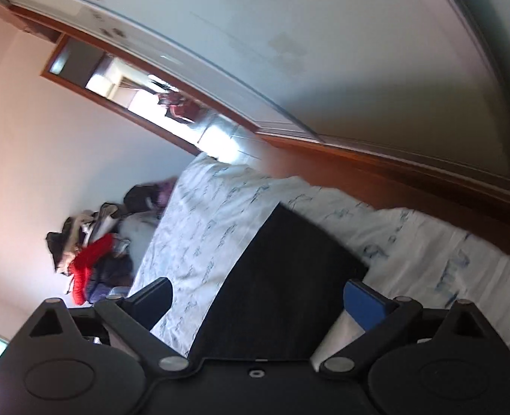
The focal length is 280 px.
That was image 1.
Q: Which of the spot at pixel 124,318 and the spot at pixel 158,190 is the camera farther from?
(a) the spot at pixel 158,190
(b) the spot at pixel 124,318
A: a
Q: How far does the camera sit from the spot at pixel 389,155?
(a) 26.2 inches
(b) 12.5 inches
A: a
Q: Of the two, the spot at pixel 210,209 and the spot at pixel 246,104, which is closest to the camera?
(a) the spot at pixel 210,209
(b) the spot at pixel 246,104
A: a
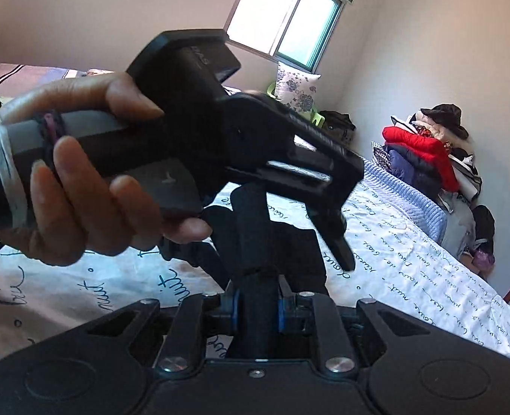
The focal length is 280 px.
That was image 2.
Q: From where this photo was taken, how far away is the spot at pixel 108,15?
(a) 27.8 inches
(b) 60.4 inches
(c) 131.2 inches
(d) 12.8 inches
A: b
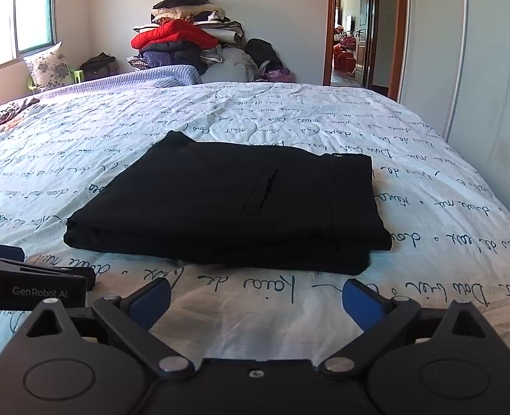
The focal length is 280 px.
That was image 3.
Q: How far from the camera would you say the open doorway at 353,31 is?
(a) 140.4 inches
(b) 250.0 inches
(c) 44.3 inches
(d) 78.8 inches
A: a
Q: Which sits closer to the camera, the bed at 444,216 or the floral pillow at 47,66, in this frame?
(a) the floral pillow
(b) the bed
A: b
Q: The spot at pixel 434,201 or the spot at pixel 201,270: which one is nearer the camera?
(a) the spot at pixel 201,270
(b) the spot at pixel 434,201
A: a
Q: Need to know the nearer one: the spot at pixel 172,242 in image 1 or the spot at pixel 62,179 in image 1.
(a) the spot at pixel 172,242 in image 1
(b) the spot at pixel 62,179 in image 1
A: a
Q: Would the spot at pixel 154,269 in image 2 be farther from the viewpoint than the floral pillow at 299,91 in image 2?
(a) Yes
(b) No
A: b
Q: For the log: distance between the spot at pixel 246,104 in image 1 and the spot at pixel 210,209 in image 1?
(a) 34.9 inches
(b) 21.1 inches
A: a
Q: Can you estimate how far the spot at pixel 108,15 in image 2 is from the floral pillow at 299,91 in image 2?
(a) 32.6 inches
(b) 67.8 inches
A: b
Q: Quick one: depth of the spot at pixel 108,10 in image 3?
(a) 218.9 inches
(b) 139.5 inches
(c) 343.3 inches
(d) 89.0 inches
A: d
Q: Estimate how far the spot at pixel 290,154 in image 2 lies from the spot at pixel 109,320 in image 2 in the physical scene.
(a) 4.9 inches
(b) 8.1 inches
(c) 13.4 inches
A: a
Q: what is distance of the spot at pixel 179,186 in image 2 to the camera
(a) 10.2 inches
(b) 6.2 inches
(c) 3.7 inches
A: b
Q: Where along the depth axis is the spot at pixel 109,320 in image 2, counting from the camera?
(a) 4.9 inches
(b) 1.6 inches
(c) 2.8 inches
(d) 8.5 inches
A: c
